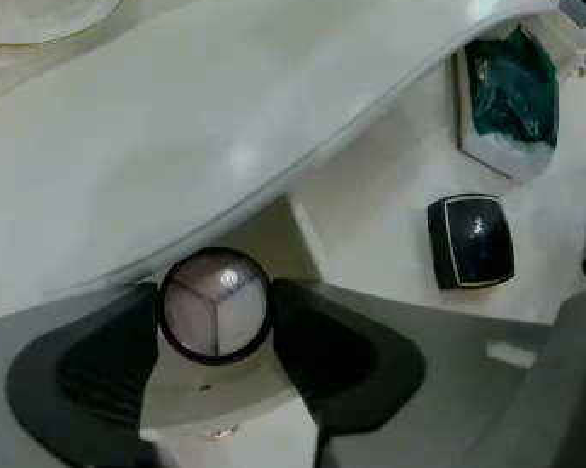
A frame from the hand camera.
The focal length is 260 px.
Between pixel 421,210 and the small round jar near 213,303, the object deeper in the scene is pixel 421,210.
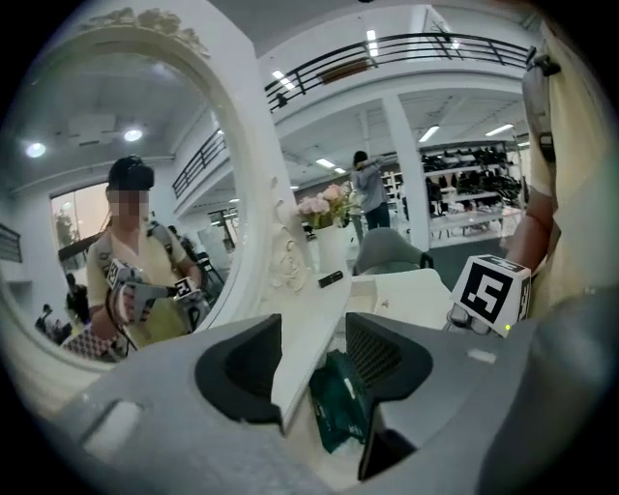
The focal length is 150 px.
Between pixel 317,296 and pixel 262,360, the object deeper in the scene is pixel 317,296.
